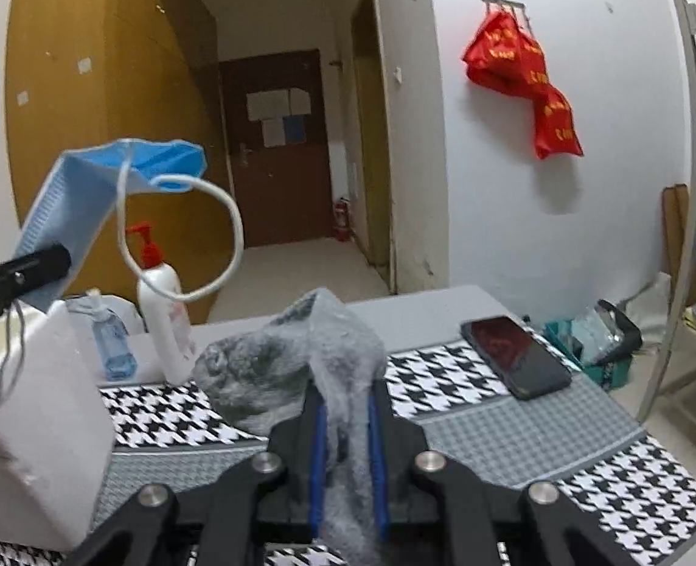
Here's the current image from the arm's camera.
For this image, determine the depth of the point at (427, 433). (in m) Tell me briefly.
About 0.32 m from the camera.
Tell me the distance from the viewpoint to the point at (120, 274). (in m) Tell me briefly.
Its depth is about 1.37 m.
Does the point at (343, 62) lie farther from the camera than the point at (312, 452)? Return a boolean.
true
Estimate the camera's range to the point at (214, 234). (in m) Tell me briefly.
I'd say 2.88 m.
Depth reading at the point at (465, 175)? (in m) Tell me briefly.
Its depth is about 1.31 m.
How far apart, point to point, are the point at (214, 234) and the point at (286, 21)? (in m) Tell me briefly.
Estimated: 2.40 m.
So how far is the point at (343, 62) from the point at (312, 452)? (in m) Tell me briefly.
Looks like 3.59 m.
